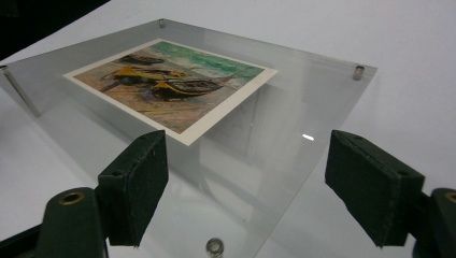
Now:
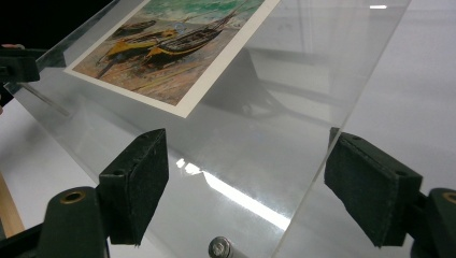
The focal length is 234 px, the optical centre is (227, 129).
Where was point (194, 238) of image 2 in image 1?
[182, 234]
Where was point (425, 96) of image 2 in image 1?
[376, 135]
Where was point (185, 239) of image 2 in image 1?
[174, 234]
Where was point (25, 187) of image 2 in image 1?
out of view
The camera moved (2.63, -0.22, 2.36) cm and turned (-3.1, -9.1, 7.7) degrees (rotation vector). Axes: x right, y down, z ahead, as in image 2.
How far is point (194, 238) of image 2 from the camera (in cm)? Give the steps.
In image 1: (182, 234)
Lens distortion: small
With the camera's turn undone = (182, 234) rotated by (3.1, 9.1, -7.7) degrees = (233, 220)
Parallax in x = 233 − 194 = 39 px
Pixels from centre = 233 − 227 = 6 px
Depth = (focal length × move right − pixels from centre × move ahead) ÷ parallax = (234 × 2.63 − 6 × 2.36) ÷ 39 = (615.42 − 14.16) ÷ 39 = 601.26 ÷ 39 = 15.4 cm
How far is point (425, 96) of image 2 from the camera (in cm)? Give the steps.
In image 1: (376, 135)
Lens distortion: small
With the camera's turn undone = (376, 135) rotated by (3.1, 9.1, -7.7) degrees = (434, 97)
Parallax in x = 434 − 425 = 9 px, too small to triangulate
Depth ≈ 14.3 cm
